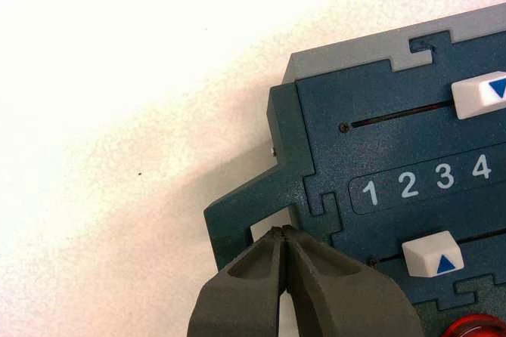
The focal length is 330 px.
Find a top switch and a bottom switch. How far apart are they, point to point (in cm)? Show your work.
Top switch: pixel (485, 92), depth ≈ 12.1 cm
Bottom switch: pixel (432, 252), depth ≈ 12.7 cm
Offset across the image ≈ 6.3 cm
Depth offset = 12.7 − 12.1 = 0.6 cm
Straight-line distance = √(offset across the image² + depth offset²) = √(6.3² + 0.6²) = 6.3 cm
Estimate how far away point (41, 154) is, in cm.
19.7
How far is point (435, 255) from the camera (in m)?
0.126
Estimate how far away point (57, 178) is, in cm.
19.9
